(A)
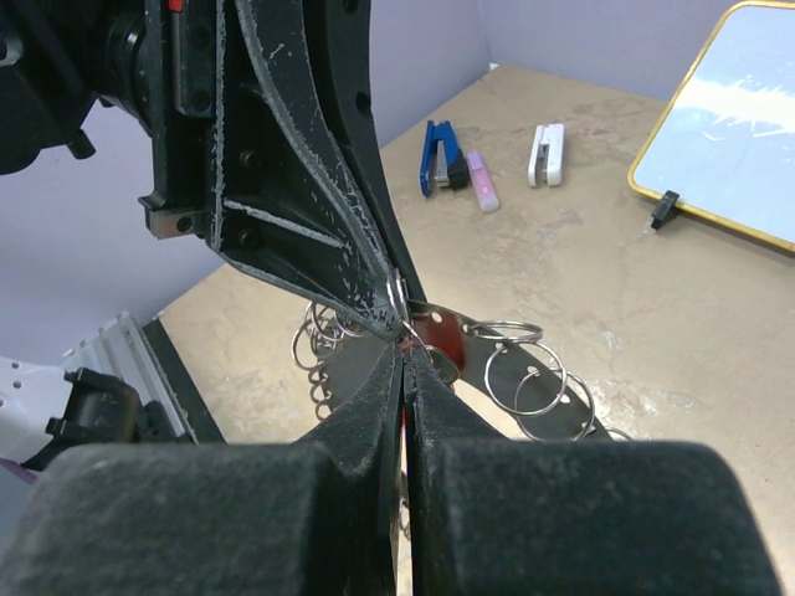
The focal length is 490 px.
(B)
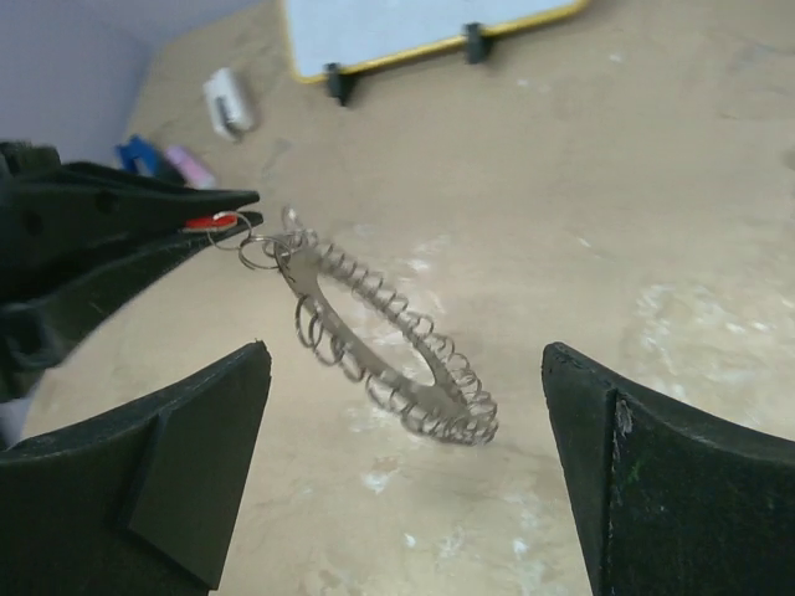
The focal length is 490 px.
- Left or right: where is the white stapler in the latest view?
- Left
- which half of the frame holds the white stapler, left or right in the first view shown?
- Right
